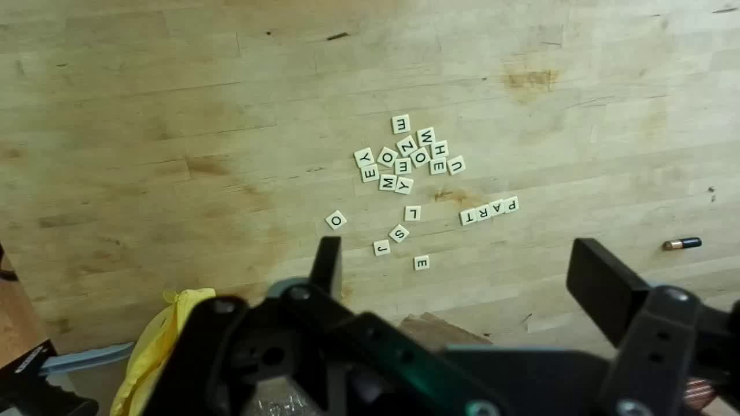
Prompt: camera to the tabletop @ <191, 116> distance pls
Use a full sentence.
Response: The photo places the tabletop @ <191, 116> at a depth of 0.432 m.

Prompt: camera to the spot at <535, 173> distance pls
Use a full sentence.
Response: The photo places the spot at <535, 173> at a depth of 0.523 m.

Prompt: camera to the spot at <683, 205> distance pls
Use a full sentence.
Response: The photo places the spot at <683, 205> at a depth of 0.582 m.

Prompt: camera to the spot at <666, 192> distance pls
Use a full sentence.
Response: The photo places the spot at <666, 192> at a depth of 0.568 m.

Prompt: camera to the spot at <702, 265> distance pls
Use a full sentence.
Response: The photo places the spot at <702, 265> at a depth of 0.634 m.

Prompt: camera to the spot at <442, 301> distance pls
Use a full sentence.
Response: The photo places the spot at <442, 301> at a depth of 0.577 m.

Prompt: Is the separation between the spot at <75, 356> and the camera under 1 m? Reply YES or NO.
Response: YES

Prompt: Depth to the spot at <141, 186>, please. Use a full sentence.
Response: From the lens, the spot at <141, 186> is about 0.452 m away.

